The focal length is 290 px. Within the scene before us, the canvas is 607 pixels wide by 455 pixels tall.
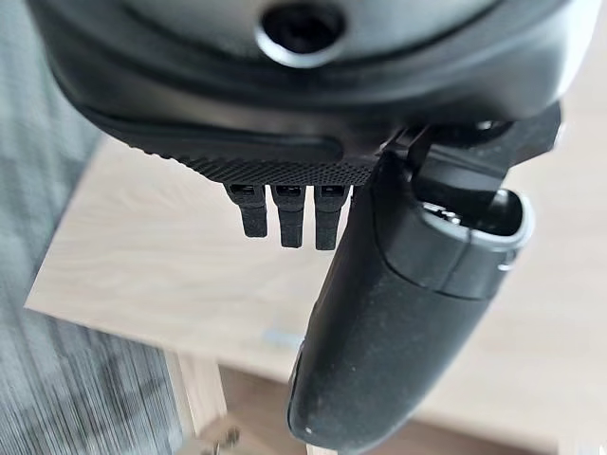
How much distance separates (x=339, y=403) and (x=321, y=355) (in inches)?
0.51

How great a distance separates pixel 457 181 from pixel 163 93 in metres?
0.058

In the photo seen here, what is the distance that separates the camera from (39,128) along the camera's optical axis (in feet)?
2.021

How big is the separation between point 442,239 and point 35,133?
2.838ft

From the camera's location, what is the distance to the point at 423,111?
0.052 meters

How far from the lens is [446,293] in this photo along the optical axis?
0.186ft

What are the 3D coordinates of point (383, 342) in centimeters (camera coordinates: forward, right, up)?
(6.5, 1.5, -2.3)

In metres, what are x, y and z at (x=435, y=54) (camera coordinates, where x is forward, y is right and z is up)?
(0.045, 0.018, 0.028)

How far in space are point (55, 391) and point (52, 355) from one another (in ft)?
0.256

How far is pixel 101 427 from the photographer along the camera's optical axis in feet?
2.294

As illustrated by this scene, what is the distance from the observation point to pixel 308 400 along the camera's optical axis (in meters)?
0.079

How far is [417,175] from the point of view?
0.058 m

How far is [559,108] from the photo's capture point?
5.7cm

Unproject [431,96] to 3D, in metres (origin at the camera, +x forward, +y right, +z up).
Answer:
(0.049, 0.019, 0.024)

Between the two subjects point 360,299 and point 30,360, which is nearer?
point 360,299

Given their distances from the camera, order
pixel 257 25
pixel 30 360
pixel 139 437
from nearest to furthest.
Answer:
pixel 257 25 → pixel 30 360 → pixel 139 437

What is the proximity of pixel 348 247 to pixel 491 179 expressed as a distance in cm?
3.2

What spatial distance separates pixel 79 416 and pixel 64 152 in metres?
0.608

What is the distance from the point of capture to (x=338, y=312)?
0.069m

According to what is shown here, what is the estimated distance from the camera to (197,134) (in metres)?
0.062

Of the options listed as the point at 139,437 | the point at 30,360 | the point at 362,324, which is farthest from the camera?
the point at 139,437
